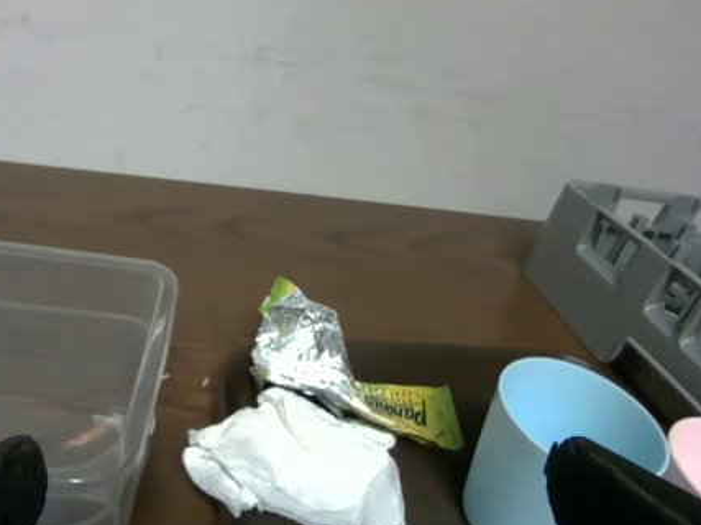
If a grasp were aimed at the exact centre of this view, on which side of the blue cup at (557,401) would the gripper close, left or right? Left.
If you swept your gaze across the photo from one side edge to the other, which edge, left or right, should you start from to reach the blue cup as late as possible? Left.
